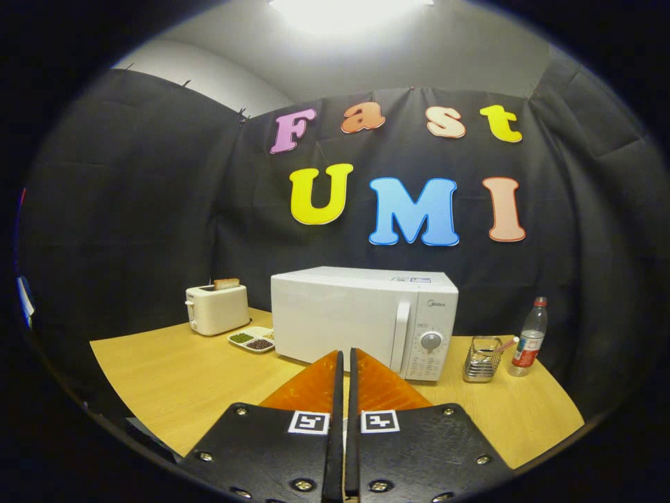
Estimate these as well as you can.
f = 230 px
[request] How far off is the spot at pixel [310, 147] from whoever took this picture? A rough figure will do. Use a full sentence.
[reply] From where the picture was taken, the spot at pixel [310, 147] is about 102 centimetres away.
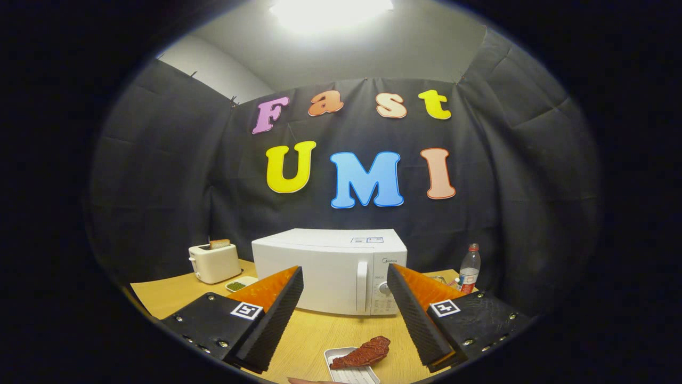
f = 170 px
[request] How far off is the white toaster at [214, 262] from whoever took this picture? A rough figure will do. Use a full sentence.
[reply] From where the picture was taken, the white toaster at [214, 262] is about 48 centimetres away.
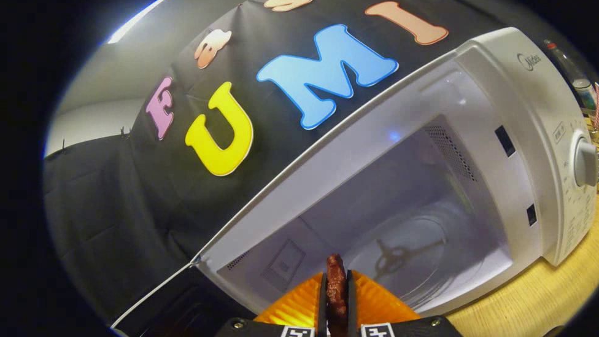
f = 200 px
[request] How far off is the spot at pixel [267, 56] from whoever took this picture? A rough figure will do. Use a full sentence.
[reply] From where the picture was taken, the spot at pixel [267, 56] is about 57 centimetres away.
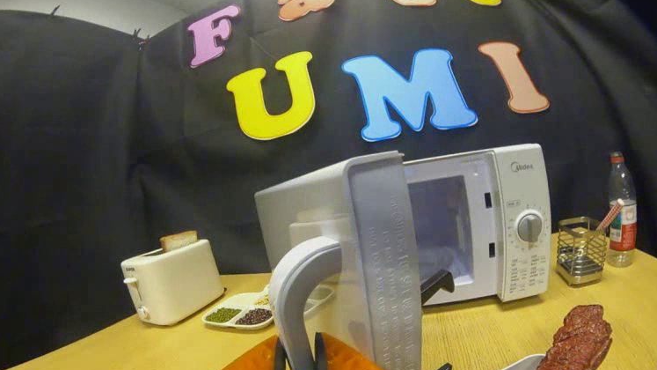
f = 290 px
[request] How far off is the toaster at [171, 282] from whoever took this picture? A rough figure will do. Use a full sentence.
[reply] From where the picture was taken, the toaster at [171, 282] is about 47 centimetres away.
